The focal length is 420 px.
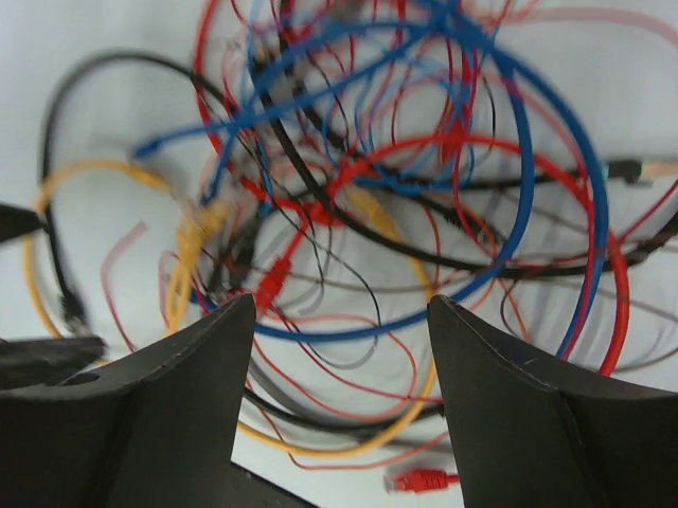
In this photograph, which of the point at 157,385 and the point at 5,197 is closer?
the point at 157,385

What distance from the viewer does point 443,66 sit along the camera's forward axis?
24.0 cm

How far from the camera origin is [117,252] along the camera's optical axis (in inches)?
12.56

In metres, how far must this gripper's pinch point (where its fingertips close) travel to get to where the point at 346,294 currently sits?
0.126

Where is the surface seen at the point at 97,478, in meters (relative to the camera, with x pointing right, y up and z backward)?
(-0.036, -0.033, -0.060)

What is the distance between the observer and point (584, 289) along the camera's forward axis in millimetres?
200

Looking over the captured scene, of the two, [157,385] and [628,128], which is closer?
[157,385]

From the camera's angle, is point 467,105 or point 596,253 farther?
point 467,105

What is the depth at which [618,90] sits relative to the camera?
22.2 cm

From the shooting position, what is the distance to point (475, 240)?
9.53 inches

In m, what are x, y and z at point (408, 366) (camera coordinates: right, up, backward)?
(0.042, -0.072, -0.272)

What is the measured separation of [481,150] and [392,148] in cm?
5.3

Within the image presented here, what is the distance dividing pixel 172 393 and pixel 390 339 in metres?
0.206

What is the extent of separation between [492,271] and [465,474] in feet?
0.393

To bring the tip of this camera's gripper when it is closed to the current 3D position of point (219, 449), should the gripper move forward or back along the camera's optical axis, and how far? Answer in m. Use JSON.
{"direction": "back", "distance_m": 0.042}

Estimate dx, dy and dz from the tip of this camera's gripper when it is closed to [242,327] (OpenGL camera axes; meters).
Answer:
(-0.031, -0.006, 0.019)

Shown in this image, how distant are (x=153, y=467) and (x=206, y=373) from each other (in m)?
0.027

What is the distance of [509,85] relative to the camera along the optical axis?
21.2 cm

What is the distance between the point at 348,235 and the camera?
26.8 cm

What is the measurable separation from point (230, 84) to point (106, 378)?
0.798 ft

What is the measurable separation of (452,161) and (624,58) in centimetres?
10.2

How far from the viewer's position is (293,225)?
28.0 centimetres

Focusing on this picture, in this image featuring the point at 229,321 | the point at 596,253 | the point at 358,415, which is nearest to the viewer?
the point at 229,321

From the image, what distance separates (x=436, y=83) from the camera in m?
0.242

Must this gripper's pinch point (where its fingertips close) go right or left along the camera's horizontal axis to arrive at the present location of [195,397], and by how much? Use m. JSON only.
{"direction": "left", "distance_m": 0.031}

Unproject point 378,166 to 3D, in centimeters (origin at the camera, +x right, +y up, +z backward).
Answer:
(2.1, 5.5, -25.1)

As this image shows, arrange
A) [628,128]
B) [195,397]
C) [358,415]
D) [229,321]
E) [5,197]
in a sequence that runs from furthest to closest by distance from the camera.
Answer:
[5,197] → [358,415] → [628,128] → [229,321] → [195,397]
